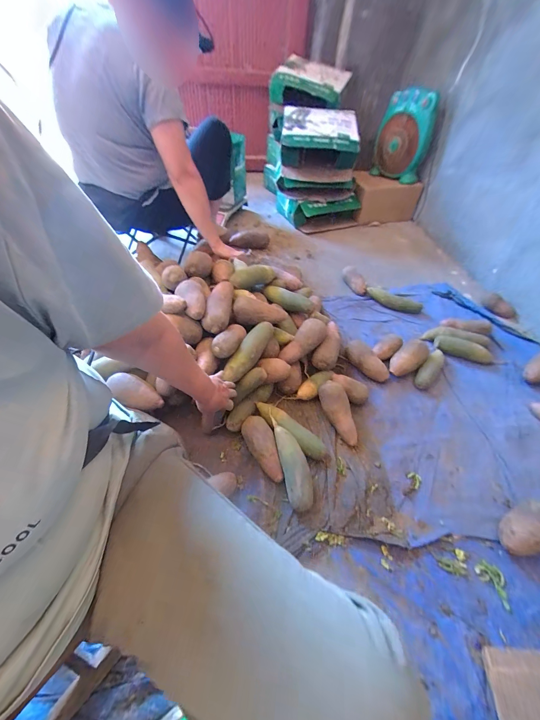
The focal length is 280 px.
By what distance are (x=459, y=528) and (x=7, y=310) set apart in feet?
2.68

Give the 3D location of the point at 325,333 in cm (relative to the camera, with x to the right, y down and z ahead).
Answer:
(16.4, -7.8, 82.4)

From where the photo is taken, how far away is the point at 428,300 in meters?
1.10

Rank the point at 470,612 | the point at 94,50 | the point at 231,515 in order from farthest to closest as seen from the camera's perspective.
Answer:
1. the point at 94,50
2. the point at 470,612
3. the point at 231,515

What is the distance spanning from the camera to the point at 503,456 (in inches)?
27.83

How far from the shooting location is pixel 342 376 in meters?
0.81

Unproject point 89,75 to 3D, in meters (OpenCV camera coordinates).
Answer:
(-0.410, -0.646, 0.635)

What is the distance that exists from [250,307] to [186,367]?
359 millimetres

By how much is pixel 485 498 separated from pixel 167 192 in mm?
1195

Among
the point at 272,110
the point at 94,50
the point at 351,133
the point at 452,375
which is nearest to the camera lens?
the point at 94,50

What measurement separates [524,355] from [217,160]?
132.3 cm

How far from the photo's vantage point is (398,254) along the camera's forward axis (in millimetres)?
1394

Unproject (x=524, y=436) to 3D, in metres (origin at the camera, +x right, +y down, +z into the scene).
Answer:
(0.671, 0.201, 0.737)

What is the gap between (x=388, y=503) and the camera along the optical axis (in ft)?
2.10

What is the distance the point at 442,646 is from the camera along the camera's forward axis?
49.5cm

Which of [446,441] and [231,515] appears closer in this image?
[231,515]

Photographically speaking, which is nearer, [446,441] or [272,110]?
[446,441]

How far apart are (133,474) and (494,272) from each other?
132.4 centimetres

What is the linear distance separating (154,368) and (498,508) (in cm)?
78.6

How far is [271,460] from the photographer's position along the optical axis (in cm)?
65.4

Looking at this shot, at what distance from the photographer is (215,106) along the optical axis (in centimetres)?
141.6

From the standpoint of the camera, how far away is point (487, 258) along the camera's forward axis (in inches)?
43.36
